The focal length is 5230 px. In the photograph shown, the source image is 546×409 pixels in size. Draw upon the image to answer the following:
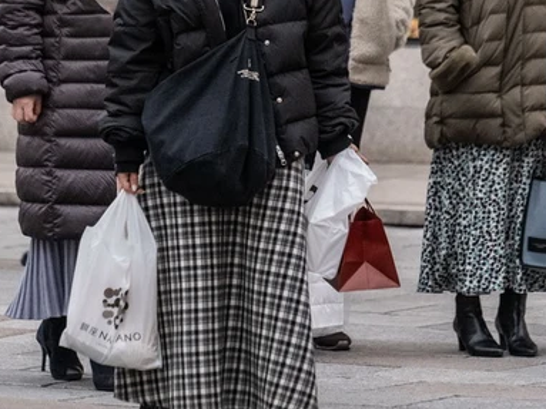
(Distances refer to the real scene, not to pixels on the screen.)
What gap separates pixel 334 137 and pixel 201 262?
0.57 m

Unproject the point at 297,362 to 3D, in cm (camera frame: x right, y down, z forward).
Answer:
(7, 44, 1457)

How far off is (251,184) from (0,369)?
169 inches

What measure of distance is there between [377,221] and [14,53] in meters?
2.12

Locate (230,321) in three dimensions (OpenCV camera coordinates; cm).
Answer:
(-12, 33, 1473)

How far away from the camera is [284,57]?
14553mm

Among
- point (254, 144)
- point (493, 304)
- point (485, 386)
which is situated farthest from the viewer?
point (493, 304)

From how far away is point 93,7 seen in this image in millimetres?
17638

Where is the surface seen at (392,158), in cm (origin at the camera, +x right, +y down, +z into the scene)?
(70, -27, 3060)

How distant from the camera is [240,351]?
14660 mm

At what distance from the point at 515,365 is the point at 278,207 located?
13.3ft

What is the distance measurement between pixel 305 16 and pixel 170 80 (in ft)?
1.66

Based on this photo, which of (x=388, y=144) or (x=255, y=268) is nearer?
(x=255, y=268)

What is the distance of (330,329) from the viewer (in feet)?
63.0

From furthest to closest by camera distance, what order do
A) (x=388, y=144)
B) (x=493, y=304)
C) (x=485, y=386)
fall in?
(x=388, y=144), (x=493, y=304), (x=485, y=386)

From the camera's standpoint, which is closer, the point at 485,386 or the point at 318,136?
the point at 318,136

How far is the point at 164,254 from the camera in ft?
48.0

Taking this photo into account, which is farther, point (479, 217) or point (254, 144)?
point (479, 217)

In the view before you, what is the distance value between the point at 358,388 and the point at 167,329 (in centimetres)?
309

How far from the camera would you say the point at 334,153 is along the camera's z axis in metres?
15.0

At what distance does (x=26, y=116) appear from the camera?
17.8m

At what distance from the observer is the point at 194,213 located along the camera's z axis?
14.6 meters

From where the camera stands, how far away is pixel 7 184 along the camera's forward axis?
29.0 meters
